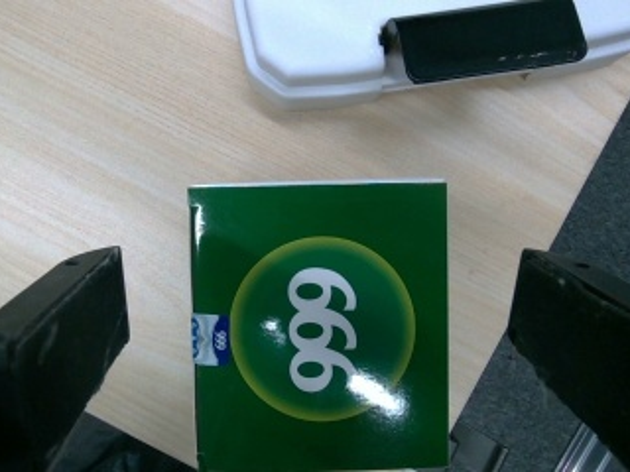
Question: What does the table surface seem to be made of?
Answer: It seems to be made of light wood or a wood-look laminate.

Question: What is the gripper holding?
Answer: Nothing

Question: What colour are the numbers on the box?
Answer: White or silver

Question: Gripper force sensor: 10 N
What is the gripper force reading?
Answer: 10 N

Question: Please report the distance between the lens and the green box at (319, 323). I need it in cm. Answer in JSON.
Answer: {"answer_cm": 12.4}

